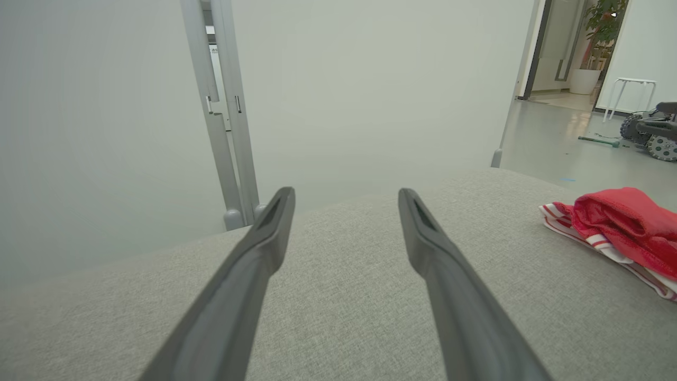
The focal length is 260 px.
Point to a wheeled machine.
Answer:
(656, 132)

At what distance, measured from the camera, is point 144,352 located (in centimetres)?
18.5

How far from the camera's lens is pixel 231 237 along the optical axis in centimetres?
34.3

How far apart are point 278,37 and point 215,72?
147 mm

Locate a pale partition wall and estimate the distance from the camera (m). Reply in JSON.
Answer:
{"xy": [370, 95], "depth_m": 0.670}

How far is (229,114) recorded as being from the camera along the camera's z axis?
0.542 m

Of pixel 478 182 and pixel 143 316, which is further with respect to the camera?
pixel 478 182

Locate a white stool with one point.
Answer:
[642,81]

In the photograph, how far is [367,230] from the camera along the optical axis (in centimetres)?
32.6

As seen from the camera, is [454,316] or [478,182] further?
[478,182]

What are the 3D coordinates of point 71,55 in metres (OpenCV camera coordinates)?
(-0.442, -0.209, 0.402)

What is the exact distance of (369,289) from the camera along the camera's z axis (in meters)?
0.238

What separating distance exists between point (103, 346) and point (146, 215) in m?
0.430

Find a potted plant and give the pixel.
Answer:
(608, 21)

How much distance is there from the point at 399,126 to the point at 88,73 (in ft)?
2.264

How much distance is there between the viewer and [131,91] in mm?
459

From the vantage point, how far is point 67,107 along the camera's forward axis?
0.425 meters

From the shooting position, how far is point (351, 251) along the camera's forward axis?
28.8 cm

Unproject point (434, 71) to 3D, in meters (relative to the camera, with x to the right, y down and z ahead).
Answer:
(0.276, -0.315, 0.731)

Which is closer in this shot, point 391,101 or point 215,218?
point 215,218

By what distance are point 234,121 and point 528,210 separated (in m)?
0.557
